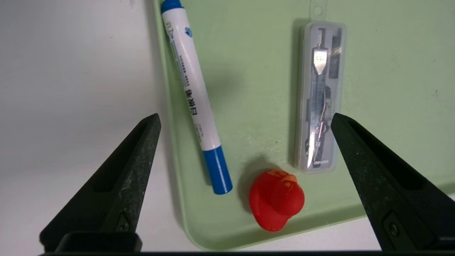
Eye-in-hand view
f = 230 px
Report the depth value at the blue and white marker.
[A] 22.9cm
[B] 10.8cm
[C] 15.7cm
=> C
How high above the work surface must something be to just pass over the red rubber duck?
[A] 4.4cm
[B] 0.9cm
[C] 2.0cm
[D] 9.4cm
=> A
